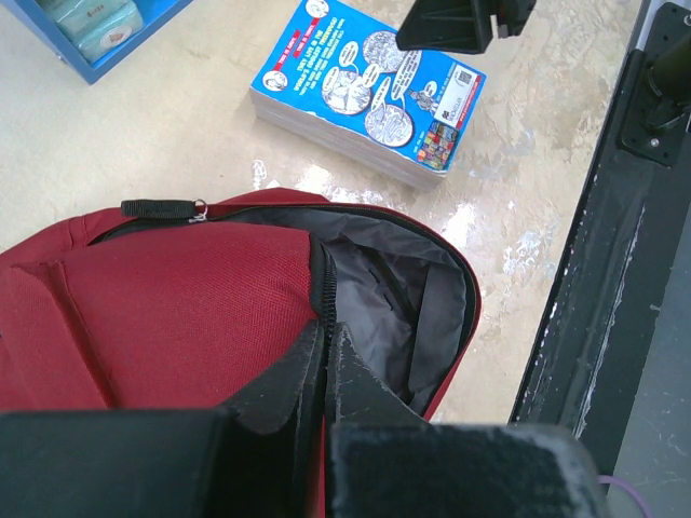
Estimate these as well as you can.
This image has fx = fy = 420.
Which lies at a shorter distance from the camera: the spot at (465, 40) or the spot at (339, 124)? Answer in a sentence. -> The nearer one is the spot at (465, 40).
Less than 20 centimetres from the camera: is that where the spot at (671, 206) is? -> no
In this photo, does the spot at (284, 247) lie less than 40 centimetres from the point the shot was taken from? -> yes
